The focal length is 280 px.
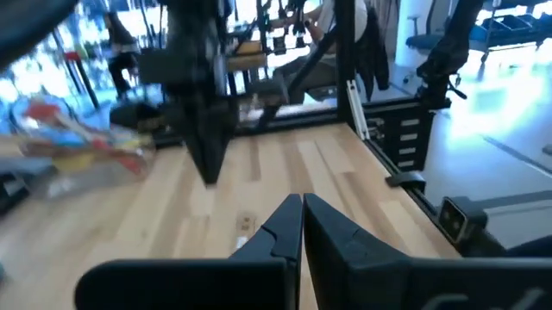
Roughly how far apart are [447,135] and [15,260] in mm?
2749

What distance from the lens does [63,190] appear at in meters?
0.575

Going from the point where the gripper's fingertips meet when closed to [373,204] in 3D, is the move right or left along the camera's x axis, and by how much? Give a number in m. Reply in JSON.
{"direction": "right", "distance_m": 0.139}

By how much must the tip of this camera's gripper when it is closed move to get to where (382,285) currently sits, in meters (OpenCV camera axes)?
(0.006, 0.001, -0.066)

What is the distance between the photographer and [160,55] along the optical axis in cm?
22.7

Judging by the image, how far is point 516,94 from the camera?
3041 millimetres

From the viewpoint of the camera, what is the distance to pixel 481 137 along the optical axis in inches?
90.63

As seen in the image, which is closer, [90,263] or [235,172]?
[90,263]

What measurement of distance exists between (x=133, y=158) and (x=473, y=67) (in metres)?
4.884

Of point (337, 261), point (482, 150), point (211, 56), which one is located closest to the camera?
point (337, 261)

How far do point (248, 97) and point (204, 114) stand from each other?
4.8 centimetres

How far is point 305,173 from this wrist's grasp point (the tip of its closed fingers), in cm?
43.1

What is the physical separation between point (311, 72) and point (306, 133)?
145 millimetres

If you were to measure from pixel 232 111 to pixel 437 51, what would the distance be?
0.622m

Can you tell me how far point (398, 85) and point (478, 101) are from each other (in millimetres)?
872

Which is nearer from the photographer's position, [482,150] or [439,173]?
[439,173]

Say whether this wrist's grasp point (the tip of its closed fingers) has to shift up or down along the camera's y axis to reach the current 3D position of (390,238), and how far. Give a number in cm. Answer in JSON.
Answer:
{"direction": "down", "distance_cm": 8.9}

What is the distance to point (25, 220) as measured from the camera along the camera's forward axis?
50.4 cm

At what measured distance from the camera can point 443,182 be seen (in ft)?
6.011

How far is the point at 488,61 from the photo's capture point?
3.821 m

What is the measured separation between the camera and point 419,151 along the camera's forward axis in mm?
774

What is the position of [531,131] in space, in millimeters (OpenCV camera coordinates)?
(2103, -219, 2288)

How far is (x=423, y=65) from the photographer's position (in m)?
0.724

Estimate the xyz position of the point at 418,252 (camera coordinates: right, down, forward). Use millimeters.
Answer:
(175, 118, 344)

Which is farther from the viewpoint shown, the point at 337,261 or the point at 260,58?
the point at 260,58

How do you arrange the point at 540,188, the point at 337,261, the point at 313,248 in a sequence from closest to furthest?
the point at 337,261 → the point at 313,248 → the point at 540,188

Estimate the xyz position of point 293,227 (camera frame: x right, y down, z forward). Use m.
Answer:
(0.004, 0.019, 0.075)
